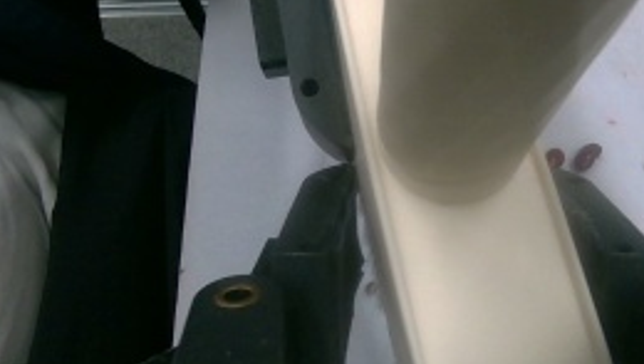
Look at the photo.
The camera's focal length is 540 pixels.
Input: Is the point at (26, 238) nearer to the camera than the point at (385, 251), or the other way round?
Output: point at (385, 251)
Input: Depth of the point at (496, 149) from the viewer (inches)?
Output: 3.1
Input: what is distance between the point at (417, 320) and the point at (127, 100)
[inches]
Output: 9.5
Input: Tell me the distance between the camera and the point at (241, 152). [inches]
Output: 9.0
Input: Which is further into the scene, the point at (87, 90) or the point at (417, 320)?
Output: point at (87, 90)
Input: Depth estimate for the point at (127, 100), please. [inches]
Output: 11.2
